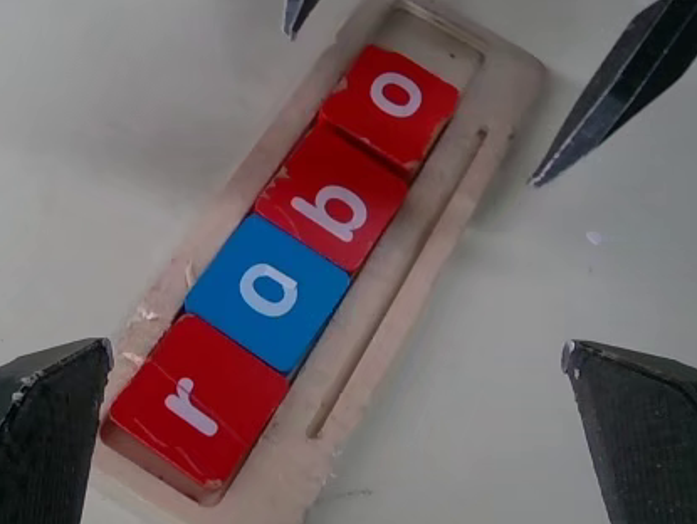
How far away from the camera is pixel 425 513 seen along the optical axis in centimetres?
15.6

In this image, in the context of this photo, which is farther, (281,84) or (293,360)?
(281,84)

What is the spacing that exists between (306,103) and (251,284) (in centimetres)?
5.9

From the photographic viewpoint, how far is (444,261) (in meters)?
0.18

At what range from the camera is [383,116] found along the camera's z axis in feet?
0.61

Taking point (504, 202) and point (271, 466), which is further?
point (504, 202)

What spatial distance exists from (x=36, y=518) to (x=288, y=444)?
87 millimetres

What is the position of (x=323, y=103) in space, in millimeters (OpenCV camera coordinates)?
(-7, -43, 184)

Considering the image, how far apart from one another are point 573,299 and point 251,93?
0.11m

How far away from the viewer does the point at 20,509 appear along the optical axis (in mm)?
66

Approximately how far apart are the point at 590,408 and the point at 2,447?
7.8 centimetres

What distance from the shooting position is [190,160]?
0.18 metres

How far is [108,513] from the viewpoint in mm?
138

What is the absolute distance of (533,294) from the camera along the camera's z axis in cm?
18.6

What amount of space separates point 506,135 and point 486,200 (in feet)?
0.07

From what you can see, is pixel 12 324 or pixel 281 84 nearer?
pixel 12 324

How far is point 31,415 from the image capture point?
0.07 meters

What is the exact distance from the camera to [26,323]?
0.15 metres

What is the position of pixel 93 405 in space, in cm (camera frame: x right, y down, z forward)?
(-3.7, 2.1, 9.1)

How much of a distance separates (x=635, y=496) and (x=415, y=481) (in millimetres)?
80

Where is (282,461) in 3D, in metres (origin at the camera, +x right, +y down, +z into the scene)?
(-0.015, 0.046, 0.150)
